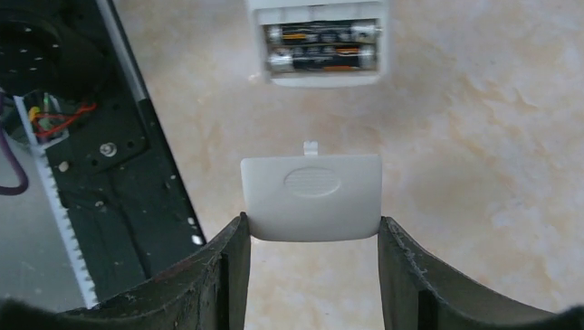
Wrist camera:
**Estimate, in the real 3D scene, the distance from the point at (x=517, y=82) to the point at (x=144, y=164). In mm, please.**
~345 mm

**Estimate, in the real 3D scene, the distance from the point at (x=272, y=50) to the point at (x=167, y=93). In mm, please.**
~261 mm

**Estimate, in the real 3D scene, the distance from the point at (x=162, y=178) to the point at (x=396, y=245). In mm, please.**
~311 mm

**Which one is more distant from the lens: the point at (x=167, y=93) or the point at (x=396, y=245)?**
It's the point at (x=167, y=93).

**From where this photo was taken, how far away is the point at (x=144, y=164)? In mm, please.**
About 384 mm.

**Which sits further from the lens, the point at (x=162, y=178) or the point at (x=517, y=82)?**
the point at (x=162, y=178)

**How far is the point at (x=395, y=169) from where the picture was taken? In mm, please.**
I'd estimate 336 mm.

